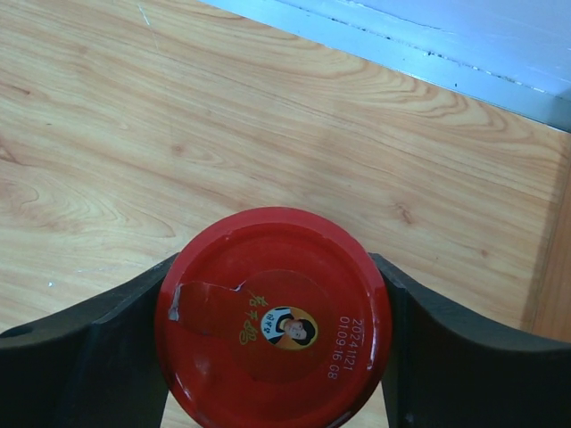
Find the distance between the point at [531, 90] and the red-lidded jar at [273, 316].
That's roughly 25.3 cm.
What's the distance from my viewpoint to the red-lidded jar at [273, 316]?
The camera is 10.2 cm from the red-lidded jar at [273, 316].
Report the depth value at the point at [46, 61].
Maybe 24.6 cm.
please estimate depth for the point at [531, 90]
25.3 cm from the camera.
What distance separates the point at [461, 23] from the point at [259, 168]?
Straight line: 14.9 cm.
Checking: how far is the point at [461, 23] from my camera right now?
Around 22.3 cm.
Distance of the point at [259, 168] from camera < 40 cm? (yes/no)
Yes
